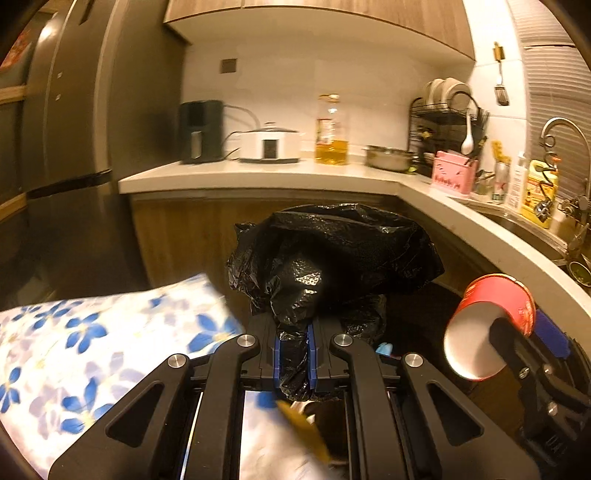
Operator: How far into the scene is the spot at pixel x=300, y=241, counting from the camera? Round it. Say it as you would aloud.
Robot: ten centimetres
Operator: How far into the scene is the spot at pixel x=250, y=235, counting from the camera? Round it. Say it as you would aloud.
Robot: eleven centimetres
Operator: How far into the scene is the spot at pixel x=412, y=92, counting from the camera? Round it. Say it as you would aloud.
Robot: one hundred one centimetres
Operator: How far into the scene is the spot at pixel x=151, y=266, counting from the camera? Round it. Say it as you would aloud.
Robot: eighty-one centimetres
Operator: How far into the scene is the spot at pixel x=217, y=330, counting from the camera? Round it. Say it as you would aloud.
Robot: thirty-two centimetres
Operator: How far into the scene is the spot at pixel x=301, y=83, counting from the camera? Round it. Say it as you would aloud.
Robot: one hundred one centimetres
Operator: The spot at pixel x=246, y=205 is how far from the camera? Round it. Say it as you would aloud.
Robot: seventy-two centimetres
